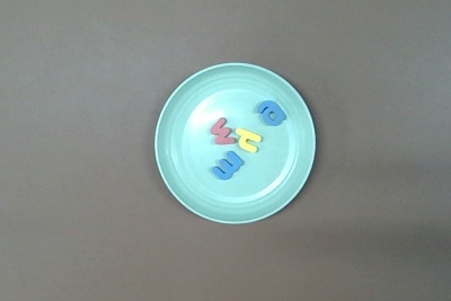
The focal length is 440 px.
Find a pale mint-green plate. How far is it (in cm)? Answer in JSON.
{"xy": [247, 95], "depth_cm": 55.1}
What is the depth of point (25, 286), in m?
0.652
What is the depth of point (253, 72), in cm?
53.4
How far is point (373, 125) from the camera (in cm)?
53.9
